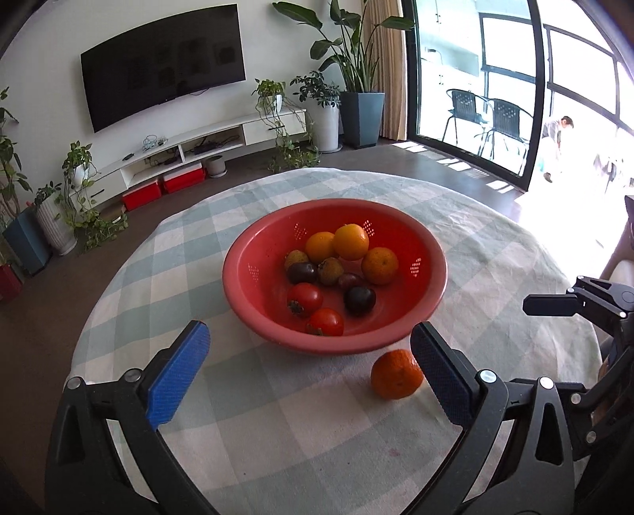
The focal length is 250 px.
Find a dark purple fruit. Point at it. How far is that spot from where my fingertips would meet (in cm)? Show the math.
Where the fingertips would meet: at (308, 317), depth ≈ 13.1 cm
Dark purple fruit: at (359, 299), depth ≈ 21.5 cm
Ahead = object depth - fingertip depth = 21.5 - 13.1 = 8.4 cm
Right of the fingertips ≈ 4.6 cm
Down from the fingertips ≈ 0.6 cm
Total distance = sqrt(ahead^2 + right^2 + down^2) = sqrt(8.4^2 + 4.6^2 + 0.6^2) = 9.6 cm
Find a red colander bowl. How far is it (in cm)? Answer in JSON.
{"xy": [256, 283], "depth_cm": 23.5}
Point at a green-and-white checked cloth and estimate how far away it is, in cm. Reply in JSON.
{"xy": [272, 430], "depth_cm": 14.7}
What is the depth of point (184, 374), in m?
0.08
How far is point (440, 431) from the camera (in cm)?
12.9
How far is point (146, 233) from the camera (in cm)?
134.1
